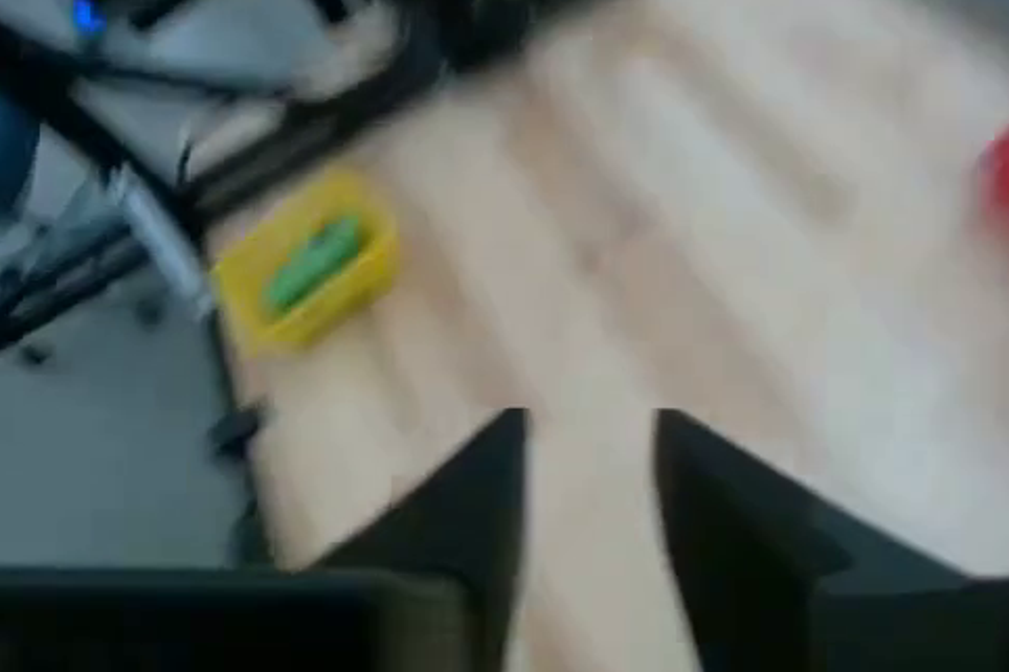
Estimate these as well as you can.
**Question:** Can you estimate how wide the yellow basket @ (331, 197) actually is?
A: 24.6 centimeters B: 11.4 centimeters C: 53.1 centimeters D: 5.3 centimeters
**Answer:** B: 11.4 centimeters

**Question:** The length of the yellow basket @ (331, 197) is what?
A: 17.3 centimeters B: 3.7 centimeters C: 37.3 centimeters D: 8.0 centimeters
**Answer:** A: 17.3 centimeters

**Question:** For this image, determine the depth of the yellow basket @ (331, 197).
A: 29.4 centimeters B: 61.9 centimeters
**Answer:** B: 61.9 centimeters

